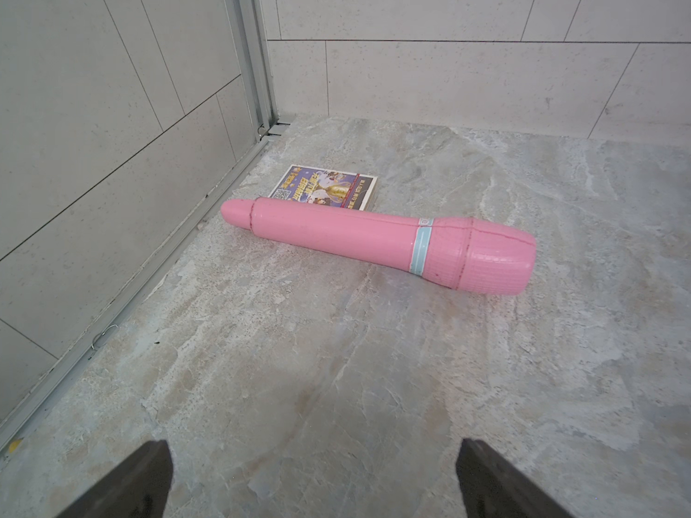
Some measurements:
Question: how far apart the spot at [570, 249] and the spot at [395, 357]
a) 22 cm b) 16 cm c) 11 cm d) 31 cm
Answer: b

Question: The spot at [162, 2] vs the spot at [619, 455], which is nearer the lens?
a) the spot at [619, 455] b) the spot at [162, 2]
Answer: a

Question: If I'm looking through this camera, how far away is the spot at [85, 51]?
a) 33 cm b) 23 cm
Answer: b

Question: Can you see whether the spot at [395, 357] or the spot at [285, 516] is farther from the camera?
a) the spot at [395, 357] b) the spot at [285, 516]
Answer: a

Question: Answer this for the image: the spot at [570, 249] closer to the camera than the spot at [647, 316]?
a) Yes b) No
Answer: b

